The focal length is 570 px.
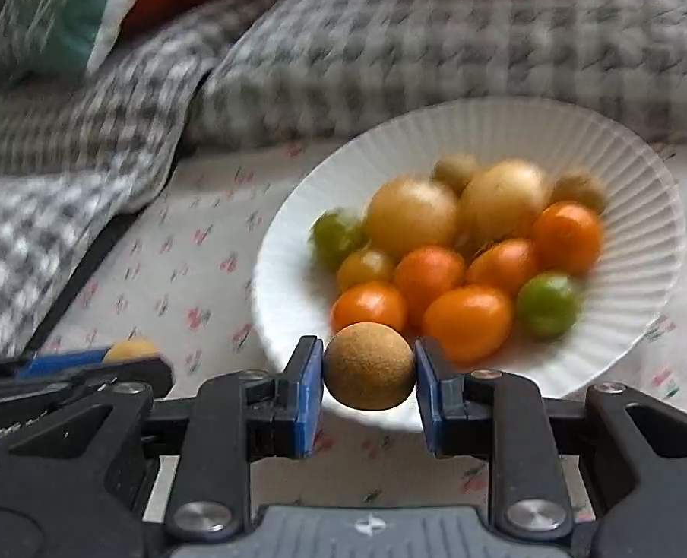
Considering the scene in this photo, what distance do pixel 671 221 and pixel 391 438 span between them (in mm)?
162

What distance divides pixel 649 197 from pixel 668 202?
1.2 centimetres

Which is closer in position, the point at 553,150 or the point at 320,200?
the point at 553,150

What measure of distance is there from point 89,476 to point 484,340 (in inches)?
7.35

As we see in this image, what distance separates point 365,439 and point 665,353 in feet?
0.48

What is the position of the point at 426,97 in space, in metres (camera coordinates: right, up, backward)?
(0.056, 0.122, -0.368)

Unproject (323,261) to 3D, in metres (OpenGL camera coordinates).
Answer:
(-0.010, 0.009, -0.293)

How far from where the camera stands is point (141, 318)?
0.37 meters

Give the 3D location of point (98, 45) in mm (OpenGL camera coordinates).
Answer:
(-243, 222, -485)

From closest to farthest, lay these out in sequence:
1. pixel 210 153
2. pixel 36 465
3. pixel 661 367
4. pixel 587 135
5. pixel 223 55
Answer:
pixel 36 465 < pixel 661 367 < pixel 587 135 < pixel 210 153 < pixel 223 55

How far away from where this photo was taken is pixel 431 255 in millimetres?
261

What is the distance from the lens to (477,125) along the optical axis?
1.065 ft

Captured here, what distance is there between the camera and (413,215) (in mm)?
278

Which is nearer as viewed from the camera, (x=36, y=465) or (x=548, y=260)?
(x=36, y=465)

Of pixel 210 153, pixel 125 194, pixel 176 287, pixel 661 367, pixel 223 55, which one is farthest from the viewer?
pixel 223 55

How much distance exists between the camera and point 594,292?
23.7cm

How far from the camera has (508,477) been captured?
0.223ft

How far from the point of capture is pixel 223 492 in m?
0.07

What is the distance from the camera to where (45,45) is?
491mm

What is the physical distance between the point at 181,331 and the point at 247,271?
5.8 cm

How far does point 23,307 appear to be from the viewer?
0.37 m

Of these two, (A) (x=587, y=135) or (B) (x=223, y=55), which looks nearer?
(A) (x=587, y=135)

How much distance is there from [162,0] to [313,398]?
0.59 metres
